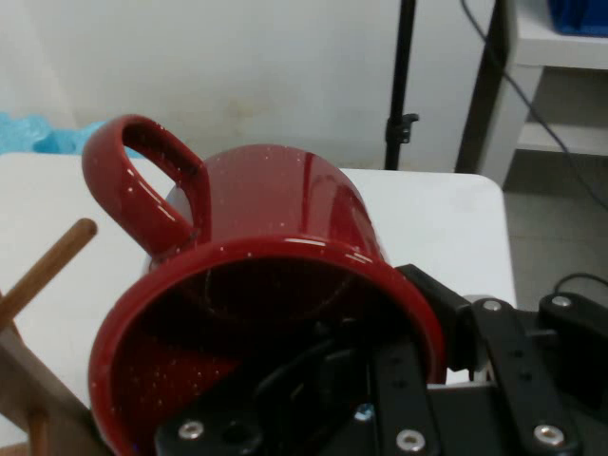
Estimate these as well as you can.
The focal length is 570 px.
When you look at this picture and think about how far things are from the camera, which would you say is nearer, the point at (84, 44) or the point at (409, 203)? Should be the point at (409, 203).
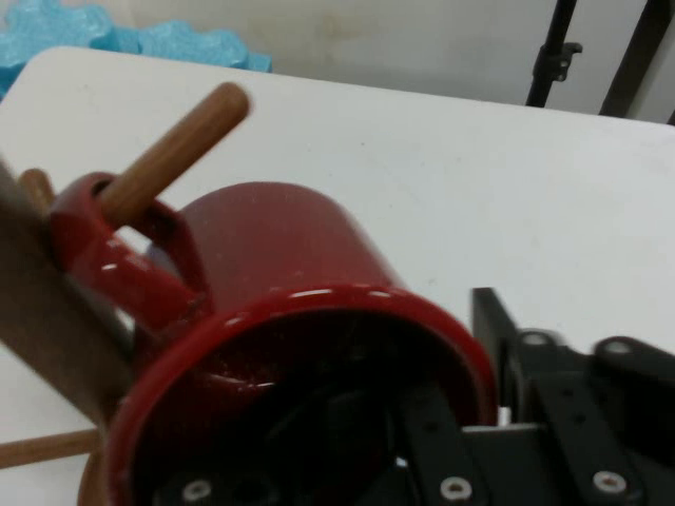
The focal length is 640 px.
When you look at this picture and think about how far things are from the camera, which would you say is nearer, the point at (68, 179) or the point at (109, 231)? Should be the point at (109, 231).
